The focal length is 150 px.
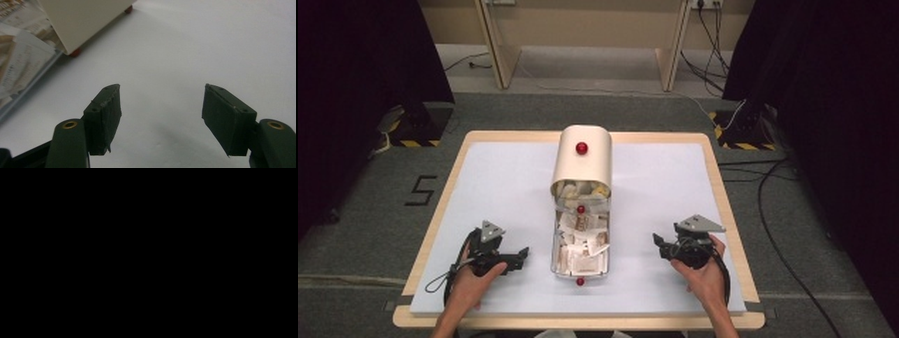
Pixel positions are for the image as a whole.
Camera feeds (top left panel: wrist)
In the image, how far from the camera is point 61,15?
0.489ft

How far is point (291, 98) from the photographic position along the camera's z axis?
0.15 meters

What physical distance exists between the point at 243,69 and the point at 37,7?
9.57 inches

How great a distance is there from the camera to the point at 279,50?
19.8 cm

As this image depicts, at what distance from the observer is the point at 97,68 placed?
18.5 centimetres

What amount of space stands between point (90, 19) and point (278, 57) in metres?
0.24

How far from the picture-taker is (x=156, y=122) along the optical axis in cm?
14.3

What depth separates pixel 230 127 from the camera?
71 millimetres

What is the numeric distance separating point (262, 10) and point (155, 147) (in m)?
0.29

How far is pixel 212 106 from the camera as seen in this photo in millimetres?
87

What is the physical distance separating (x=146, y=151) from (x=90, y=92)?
0.09 metres

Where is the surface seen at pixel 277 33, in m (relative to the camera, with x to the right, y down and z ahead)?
(0.188, -0.073, 0.219)

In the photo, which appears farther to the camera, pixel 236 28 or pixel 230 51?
pixel 236 28

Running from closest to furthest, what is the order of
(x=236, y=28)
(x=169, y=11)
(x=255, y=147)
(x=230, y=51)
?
(x=255, y=147) < (x=230, y=51) < (x=236, y=28) < (x=169, y=11)

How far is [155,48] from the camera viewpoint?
8.04 inches

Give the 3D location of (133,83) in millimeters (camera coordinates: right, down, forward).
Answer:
(-16, 0, 171)

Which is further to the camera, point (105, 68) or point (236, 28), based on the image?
point (236, 28)
